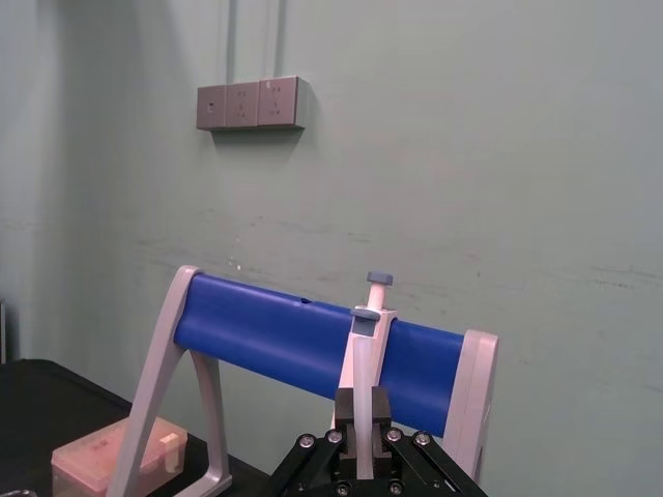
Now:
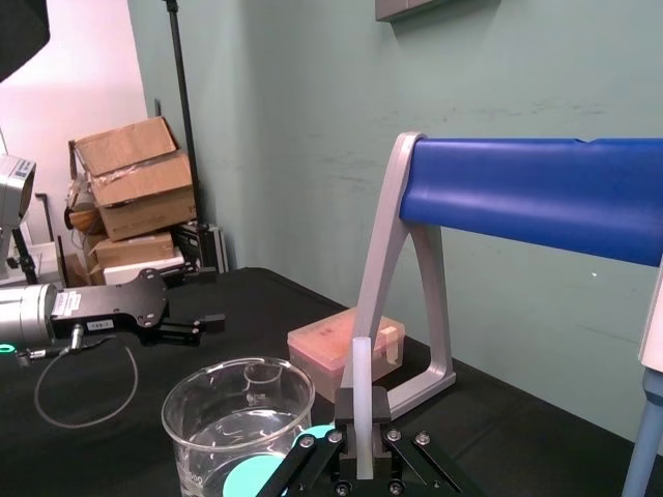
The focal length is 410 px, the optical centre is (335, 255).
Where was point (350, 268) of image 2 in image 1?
hidden
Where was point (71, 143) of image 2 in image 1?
out of view
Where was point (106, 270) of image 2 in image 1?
out of view
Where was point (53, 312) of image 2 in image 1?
out of view
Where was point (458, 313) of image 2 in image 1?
[258, 402]
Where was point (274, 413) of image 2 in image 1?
out of view
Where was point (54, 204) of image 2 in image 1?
out of view
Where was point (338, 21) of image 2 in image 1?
[163, 116]
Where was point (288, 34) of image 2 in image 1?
[111, 114]
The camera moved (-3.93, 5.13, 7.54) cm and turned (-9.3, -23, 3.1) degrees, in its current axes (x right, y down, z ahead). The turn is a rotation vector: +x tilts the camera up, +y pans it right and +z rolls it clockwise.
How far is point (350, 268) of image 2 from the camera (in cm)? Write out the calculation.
Same point in image 1: hidden, so can't triangulate
Estimated depth ~ 110.2 cm
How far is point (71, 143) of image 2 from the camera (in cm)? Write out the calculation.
Same point in image 1: out of view, so can't triangulate
Estimated depth ~ 158.4 cm
